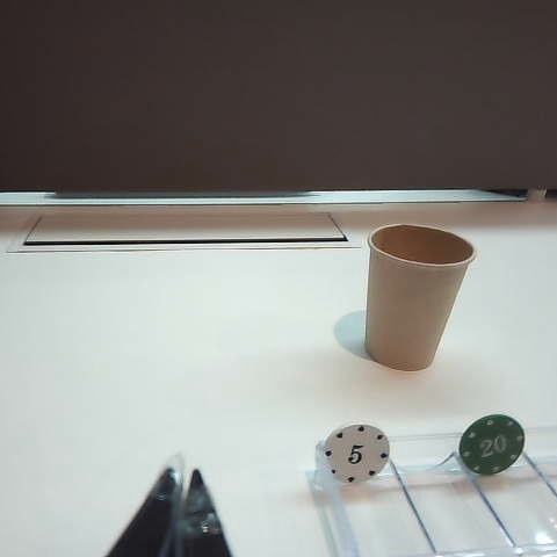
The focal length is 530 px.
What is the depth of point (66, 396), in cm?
36.4
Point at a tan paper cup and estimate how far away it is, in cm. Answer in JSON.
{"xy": [414, 296], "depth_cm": 36.2}
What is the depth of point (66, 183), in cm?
69.1
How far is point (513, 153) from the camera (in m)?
0.720
